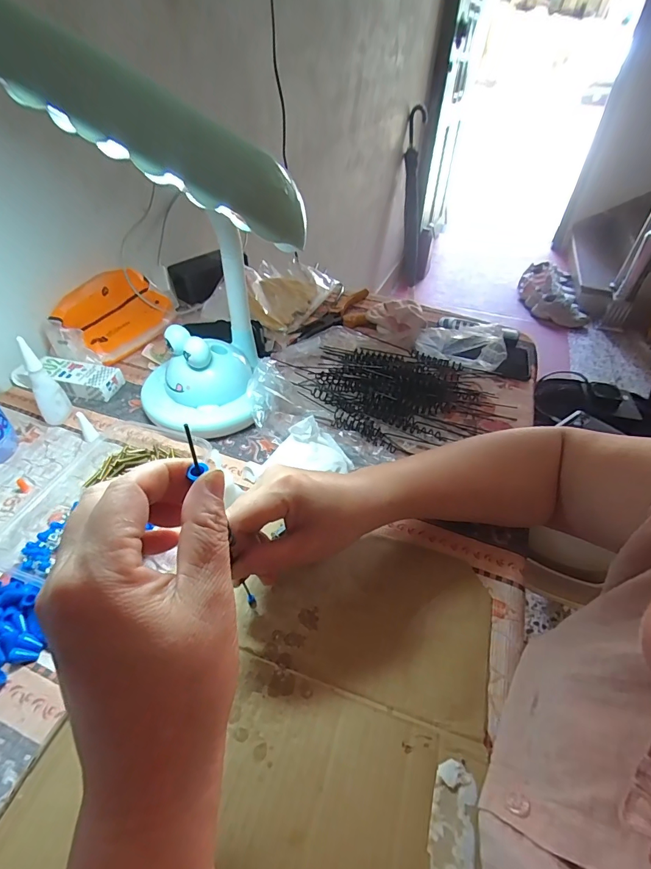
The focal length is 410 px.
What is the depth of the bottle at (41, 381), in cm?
42.4
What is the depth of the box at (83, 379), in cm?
49.2
